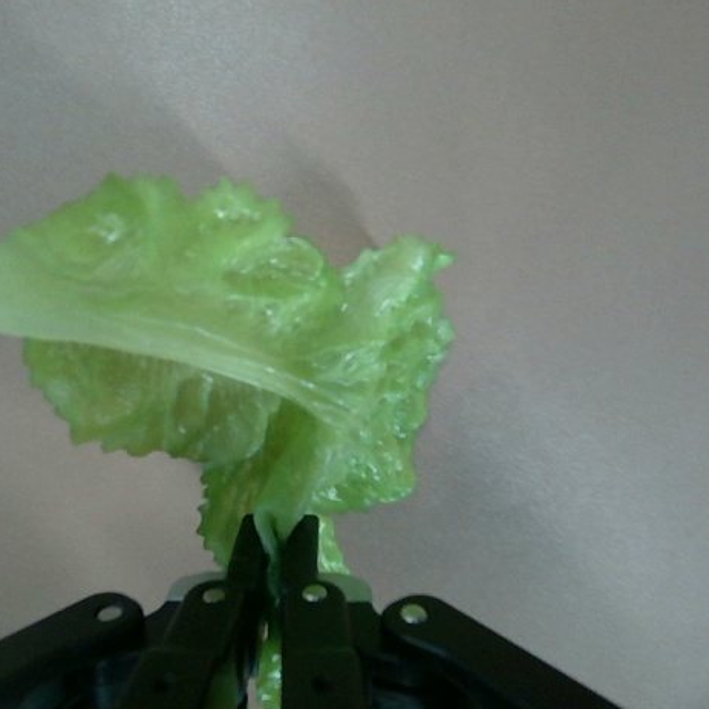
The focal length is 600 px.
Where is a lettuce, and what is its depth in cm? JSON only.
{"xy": [193, 333], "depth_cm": 13.2}
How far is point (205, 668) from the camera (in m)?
0.089
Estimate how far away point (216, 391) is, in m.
0.141
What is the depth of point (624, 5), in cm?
18.6
